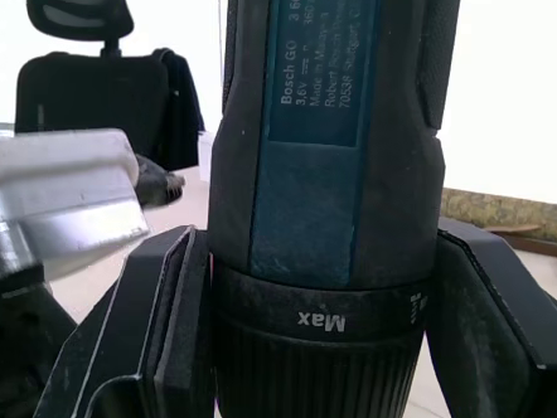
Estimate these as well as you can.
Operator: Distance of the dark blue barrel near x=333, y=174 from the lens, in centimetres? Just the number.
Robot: 7.0
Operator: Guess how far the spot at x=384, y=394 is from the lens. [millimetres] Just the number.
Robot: 82
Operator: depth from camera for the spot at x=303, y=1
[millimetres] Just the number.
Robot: 66
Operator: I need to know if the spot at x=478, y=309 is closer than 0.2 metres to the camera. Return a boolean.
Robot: True
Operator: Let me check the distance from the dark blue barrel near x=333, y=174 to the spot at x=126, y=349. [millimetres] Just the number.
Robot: 36
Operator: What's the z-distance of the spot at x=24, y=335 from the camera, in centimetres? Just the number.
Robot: 11.8
